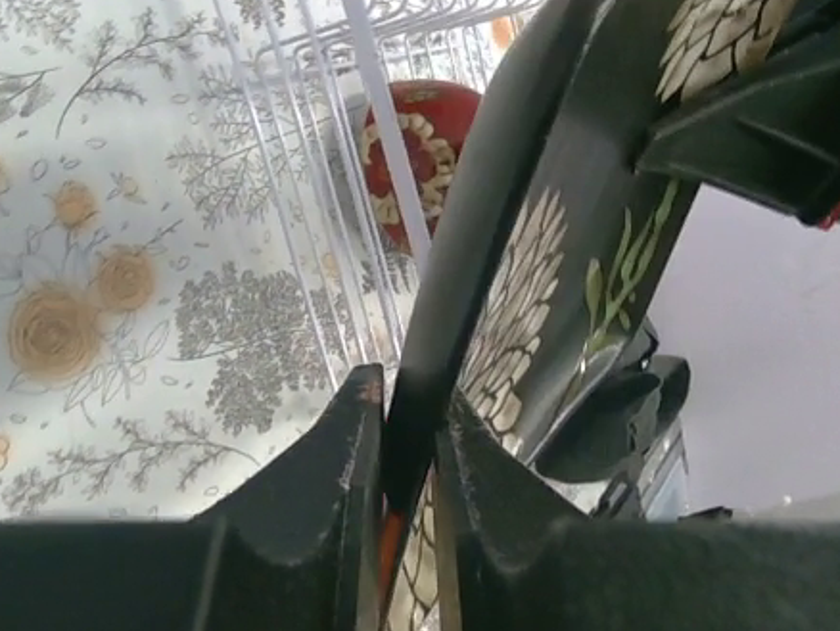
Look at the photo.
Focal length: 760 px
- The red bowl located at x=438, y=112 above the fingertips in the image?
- Yes.
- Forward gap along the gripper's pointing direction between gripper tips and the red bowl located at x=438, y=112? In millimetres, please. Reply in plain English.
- The axial distance from the jaws to the red bowl located at x=438, y=112 is 282 millimetres.
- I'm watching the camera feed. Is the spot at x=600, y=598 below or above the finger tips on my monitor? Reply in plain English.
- The spot at x=600, y=598 appears below the finger tips in the photo.
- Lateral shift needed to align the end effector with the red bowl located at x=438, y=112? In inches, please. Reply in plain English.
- With respect to the gripper tips, the lateral displacement of the red bowl located at x=438, y=112 is 0.5 inches to the right.
